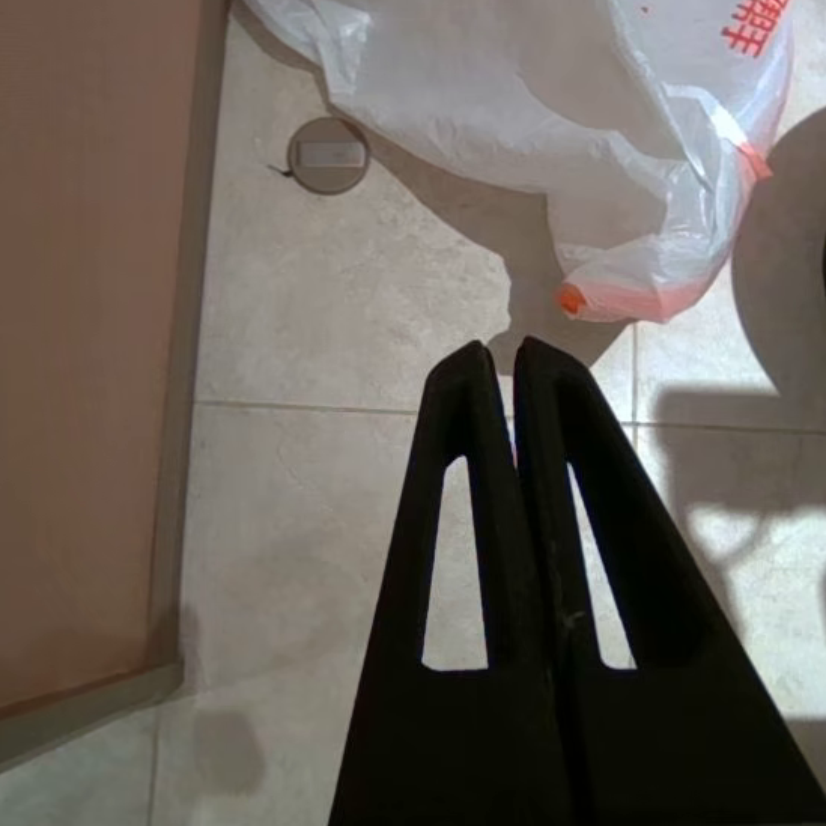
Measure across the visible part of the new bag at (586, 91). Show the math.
Actual size ≈ 31.6 cm
Opposite edges: (323, 77), (784, 103)
Size in pixels = √((784 - 323)² + (103 - 77)²) = 462 px
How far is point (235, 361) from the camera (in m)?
0.672
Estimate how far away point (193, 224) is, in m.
0.648
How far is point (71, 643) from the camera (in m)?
0.462
